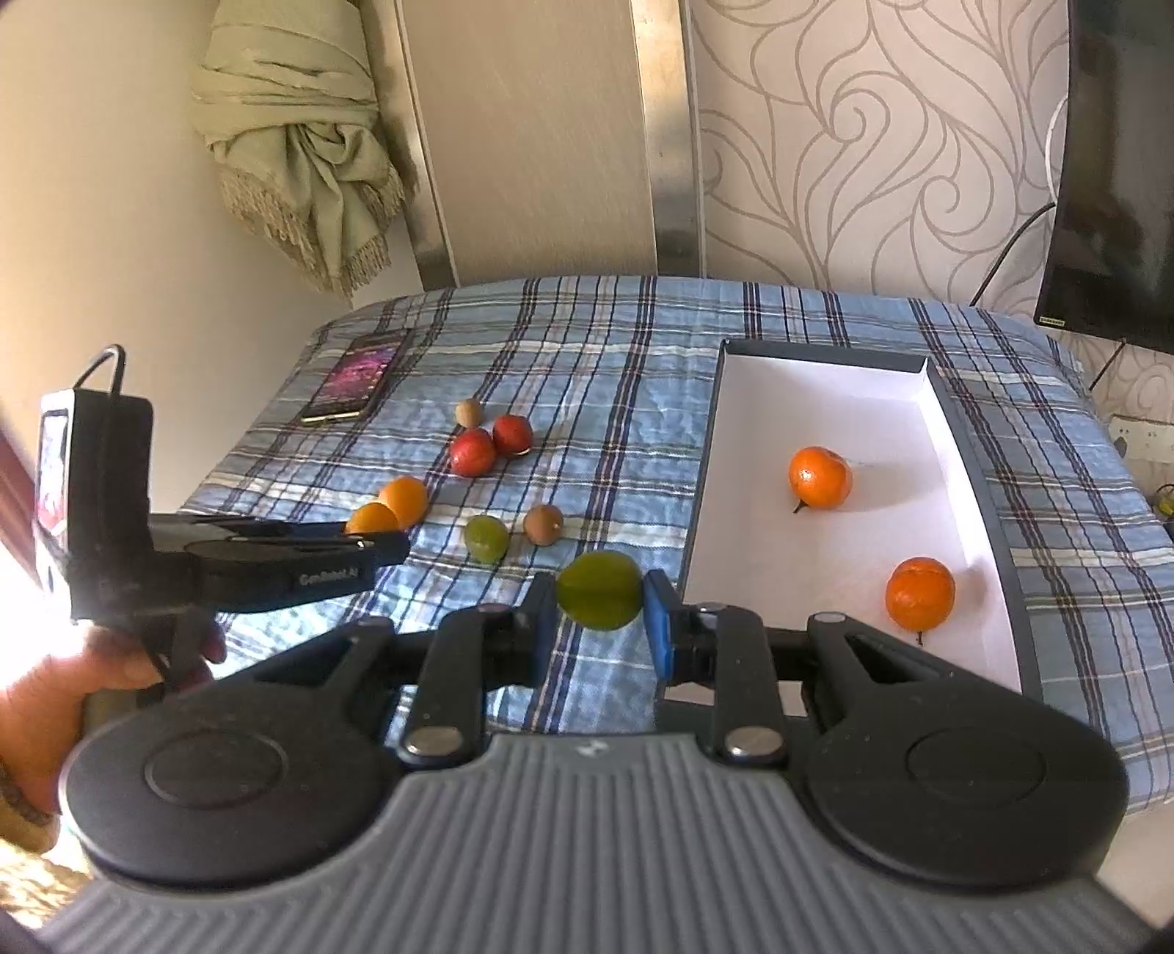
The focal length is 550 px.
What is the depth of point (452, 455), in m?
0.372
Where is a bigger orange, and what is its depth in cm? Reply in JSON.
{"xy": [919, 594], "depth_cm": 22.4}
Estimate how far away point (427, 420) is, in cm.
44.5
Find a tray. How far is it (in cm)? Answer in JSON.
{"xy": [882, 409], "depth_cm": 38.2}
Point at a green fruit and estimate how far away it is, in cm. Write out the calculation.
Pixel: (601, 588)
Edges: (599, 550), (599, 630)
Apparent size = 630 - 550 = 80 px
Actual size ≈ 2.2 cm
Depth = focal length · actual size / apparent size = 550 · 2.2 / 80 = 15.1 cm
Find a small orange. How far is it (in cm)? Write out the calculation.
Pixel: (405, 494)
Edges: (391, 480), (422, 517)
Apparent size = √((422 - 391)² + (517 - 480)²) = 48 px
Actual size ≈ 3.2 cm
Depth = focal length · actual size / apparent size = 550 · 3.2 / 48 = 36.7 cm
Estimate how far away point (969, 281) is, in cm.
57.8
